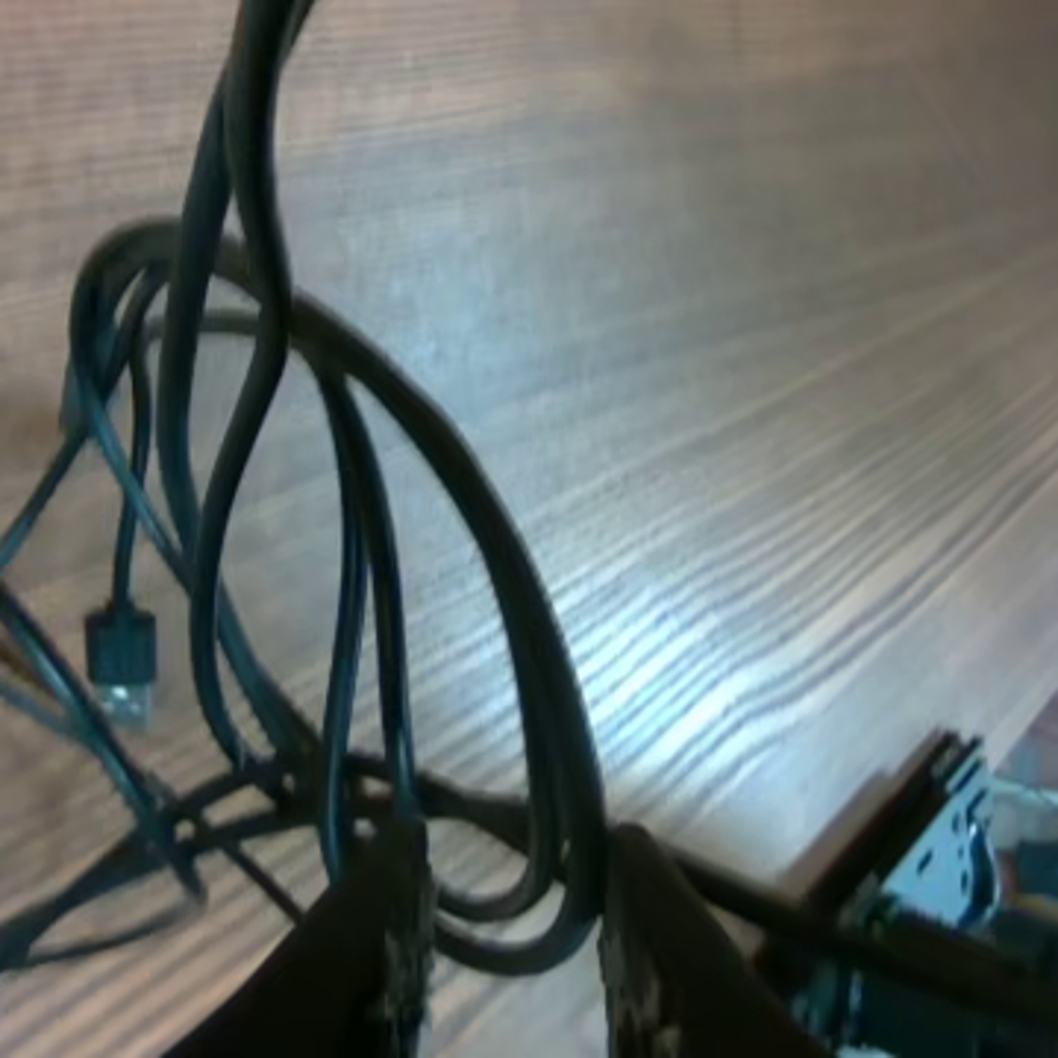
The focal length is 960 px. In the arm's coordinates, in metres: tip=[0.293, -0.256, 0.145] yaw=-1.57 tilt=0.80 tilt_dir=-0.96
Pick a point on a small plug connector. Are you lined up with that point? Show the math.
Small plug connector: pixel (119, 630)
Where the gripper would land if it went straight down: (72, 658)
Error right in the picture ≈ 0.010 m
Error up in the picture ≈ 0.006 m
Picture right, in the arm's axes = (cos(yaw), sin(yaw)) = (cos(-1.57), sin(-1.57)) = (0.001, -1.000)
Picture up, in the arm's axes = (-sin(yaw), cos(yaw)) = (1.000, 0.001)
Move = error right × picture right + error up × picture up = 0.010 × (0.001, -1.000) + 0.006 × (1.000, 0.001) = (0.006, -0.010) m
New position = tip + move = (0.293, -0.256) + (0.006, -0.010) = (0.299, -0.266) m
Length of the move = √(0.006² + (-0.010)²) = 0.012 m
Lined up (within 0.02 m)? 0.012 < 0.02, so yes
